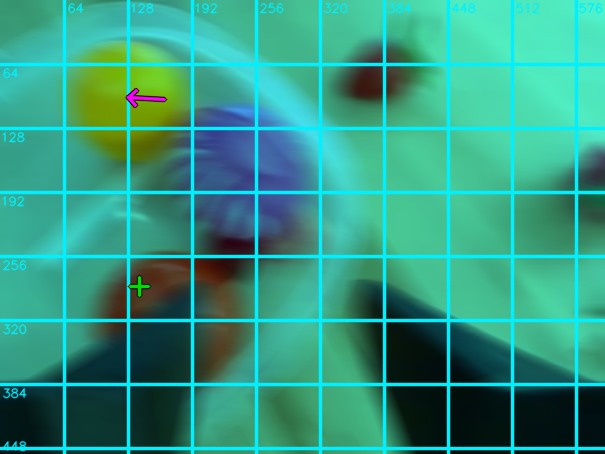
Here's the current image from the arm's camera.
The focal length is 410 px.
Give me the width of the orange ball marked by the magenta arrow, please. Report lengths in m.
0.050 metres.
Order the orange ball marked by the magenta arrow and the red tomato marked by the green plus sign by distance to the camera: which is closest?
The red tomato.
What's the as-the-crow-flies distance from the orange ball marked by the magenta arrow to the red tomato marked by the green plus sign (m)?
0.080 metres.
